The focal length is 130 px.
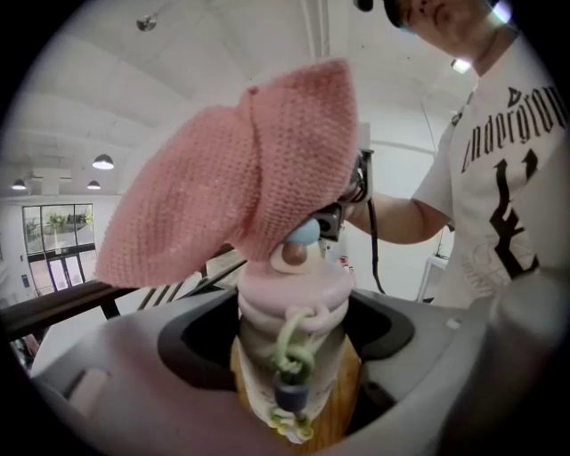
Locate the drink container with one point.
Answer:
[294, 298]

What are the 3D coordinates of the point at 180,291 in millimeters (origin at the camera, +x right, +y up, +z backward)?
(-1796, -1114, -1766)

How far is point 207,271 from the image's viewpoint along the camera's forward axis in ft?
8.41

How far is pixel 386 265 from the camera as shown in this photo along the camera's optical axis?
1620 mm

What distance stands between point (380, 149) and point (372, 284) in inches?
72.02

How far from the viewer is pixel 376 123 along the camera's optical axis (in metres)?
1.27

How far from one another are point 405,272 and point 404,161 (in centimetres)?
155.2

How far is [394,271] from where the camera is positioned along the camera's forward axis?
5.197ft

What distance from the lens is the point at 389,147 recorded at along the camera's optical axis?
128.9cm

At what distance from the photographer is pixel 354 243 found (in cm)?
206.7

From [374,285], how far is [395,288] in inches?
15.32

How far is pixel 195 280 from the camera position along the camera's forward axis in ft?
6.82

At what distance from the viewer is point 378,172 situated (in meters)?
1.35

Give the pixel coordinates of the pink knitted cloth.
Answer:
(236,174)

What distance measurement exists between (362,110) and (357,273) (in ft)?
7.57

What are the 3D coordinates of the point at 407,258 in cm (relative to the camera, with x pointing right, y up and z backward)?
(173.2, -48.0, -152.3)
